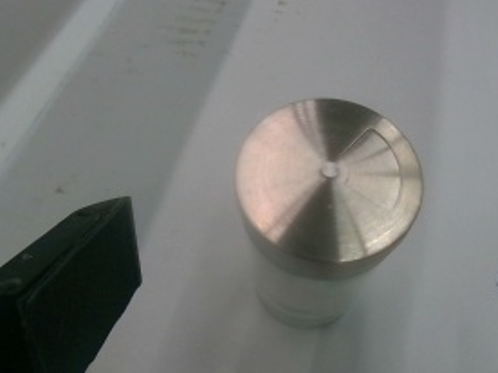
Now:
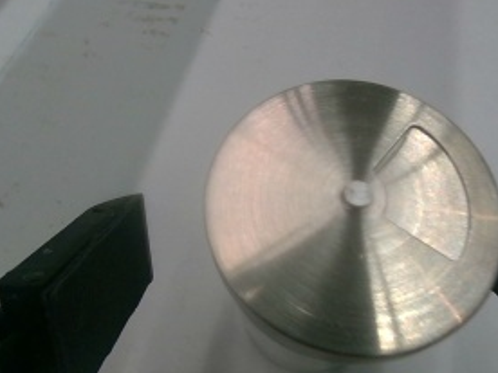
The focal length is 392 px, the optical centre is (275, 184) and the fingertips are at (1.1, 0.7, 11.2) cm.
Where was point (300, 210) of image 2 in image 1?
[294, 179]
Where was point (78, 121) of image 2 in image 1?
[122, 125]
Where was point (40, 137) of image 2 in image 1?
[92, 138]
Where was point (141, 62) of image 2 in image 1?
[174, 78]
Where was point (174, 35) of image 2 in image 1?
[201, 55]
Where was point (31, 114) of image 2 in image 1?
[84, 119]
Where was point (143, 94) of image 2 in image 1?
[175, 104]
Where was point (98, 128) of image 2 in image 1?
[138, 131]
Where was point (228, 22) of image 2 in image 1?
[247, 45]
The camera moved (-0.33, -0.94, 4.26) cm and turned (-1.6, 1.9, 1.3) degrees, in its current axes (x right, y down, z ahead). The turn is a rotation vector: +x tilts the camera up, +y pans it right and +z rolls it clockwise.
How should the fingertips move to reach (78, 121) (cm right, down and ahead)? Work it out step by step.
Match in image 1: (122, 125)
Lens distortion: small
Without the rotation = (122, 125) rotated by (1.6, -1.9, -1.3) degrees = (105, 117)
Disparity in x = 105 - 78 = 27 px
Pixels from centre = 105 - 275 = -170 px
Depth = (focal length · move right - pixels from centre · move ahead) / disparity = (392 · (-0.33) - (-170) · 4.26) / 27 = (-129.36 - (-724.2)) / 27 = 594.84 / 27 = 22.0 cm
Right of the camera ≈ -11.2 cm
Down from the camera ≈ -3.6 cm
From the fingertips = (right, down, depth) - fingertips = (-11.2, -3.6, 22.0) - (1.1, 0.7, 11.2) = (-12.3, -4.3, 10.8) cm
If I closed now, would that point be between the fingertips? no
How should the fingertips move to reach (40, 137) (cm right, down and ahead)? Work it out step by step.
Match in image 1: (92, 138)
Lens distortion: small
Without the rotation = (92, 138) rotated by (1.6, -1.9, -1.3) degrees = (74, 130)
Disparity in x = 74 - 40 = 34 px
Pixels from centre = 74 - 275 = -201 px
Depth = (focal length · move right - pixels from centre · move ahead) / disparity = (392 · (-0.33) - (-201) · 4.26) / 34 = (-129.36 - (-856.26)) / 34 = 726.9 / 34 = 21.4 cm
Right of the camera ≈ -13.0 cm
Down from the camera ≈ -2.6 cm
From the fingertips = (right, down, depth) - fingertips = (-13.0, -2.6, 21.4) - (1.1, 0.7, 11.2) = (-14.1, -3.3, 10.2) cm
If I closed now, would that point be between the fingertips? no
